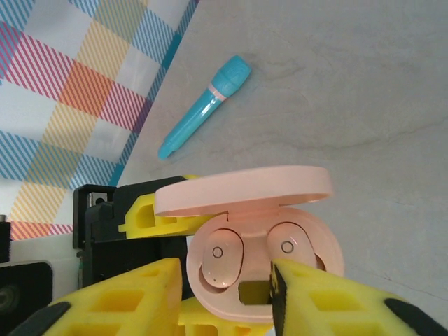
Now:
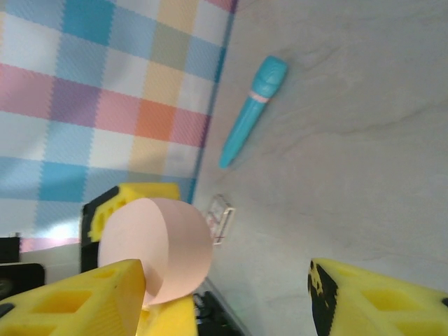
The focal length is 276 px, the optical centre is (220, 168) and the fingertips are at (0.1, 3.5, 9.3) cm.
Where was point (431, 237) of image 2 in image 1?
[364, 252]
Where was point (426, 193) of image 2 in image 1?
[366, 213]
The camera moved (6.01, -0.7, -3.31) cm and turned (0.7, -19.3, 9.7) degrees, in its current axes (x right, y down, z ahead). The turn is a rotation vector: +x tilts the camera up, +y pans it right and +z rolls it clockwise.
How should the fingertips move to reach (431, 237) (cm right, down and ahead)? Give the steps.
Match in image 1: (364, 252)
Lens distortion: small
Corrected for the turn = (364, 252) rotated by (-0.7, 19.3, -9.7) degrees = (534, 239)
Shift in x = 534 - 431 = 103 px
Pixels from centre = 534 - 220 = 314 px
Depth = (focal length × move right - pixels from centre × move ahead) / shift = (276 × 6.01 - 314 × (-3.31)) / 103 = (1658.76 - (-1039.34)) / 103 = 2698.1 / 103 = 26.2 cm
Right of the camera ≈ 20.3 cm
Down from the camera ≈ 6.6 cm
From the fingertips = (right, down, depth) - fingertips = (20.3, 6.6, 26.2) - (0.1, 3.5, 9.3) = (20.2, 3.1, 16.9) cm
Is that point where the fingertips would close? no
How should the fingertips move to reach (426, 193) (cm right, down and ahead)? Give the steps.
Match in image 1: (366, 213)
Lens distortion: small
Corrected for the turn = (366, 213) rotated by (-0.7, 19.3, -9.7) degrees = (527, 188)
Shift in x = 527 - 426 = 101 px
Pixels from centre = 527 - 220 = 307 px
Depth = (focal length × move right - pixels from centre × move ahead) / shift = (276 × 6.01 - 307 × (-3.31)) / 101 = (1658.76 - (-1016.17)) / 101 = 2674.93 / 101 = 26.5 cm
Right of the camera ≈ 20.0 cm
Down from the camera ≈ 2.4 cm
From the fingertips = (right, down, depth) - fingertips = (20.0, 2.4, 26.5) - (0.1, 3.5, 9.3) = (19.9, -1.1, 17.2) cm
Is that point where the fingertips would close? no
